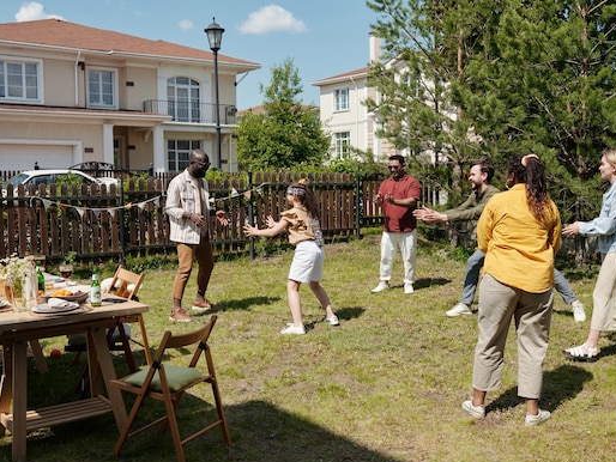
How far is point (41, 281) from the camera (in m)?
5.480
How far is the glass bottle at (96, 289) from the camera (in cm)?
521.1
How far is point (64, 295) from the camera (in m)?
5.250
